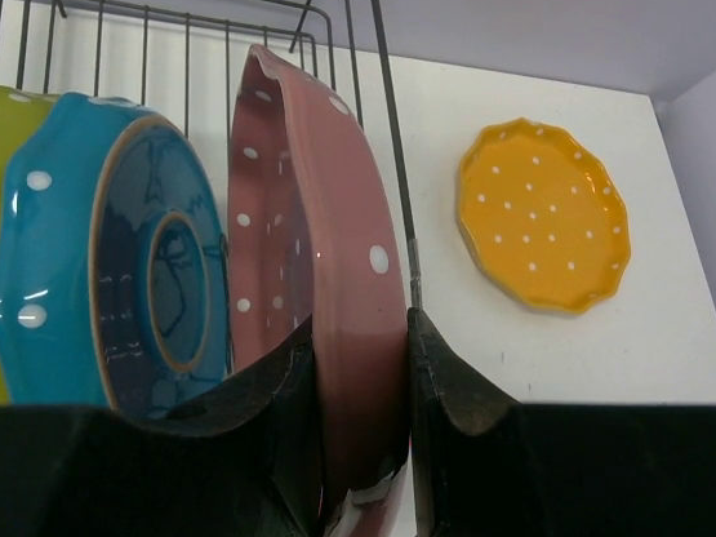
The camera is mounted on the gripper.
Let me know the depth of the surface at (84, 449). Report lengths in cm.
About 3.6 cm
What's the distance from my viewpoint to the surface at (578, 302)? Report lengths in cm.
About 45.7 cm
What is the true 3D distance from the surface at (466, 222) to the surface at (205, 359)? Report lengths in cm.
About 26.0 cm
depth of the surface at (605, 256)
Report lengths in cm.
About 48.7 cm
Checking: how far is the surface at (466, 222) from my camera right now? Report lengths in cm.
About 44.8 cm
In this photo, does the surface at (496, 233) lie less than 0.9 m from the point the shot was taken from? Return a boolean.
True
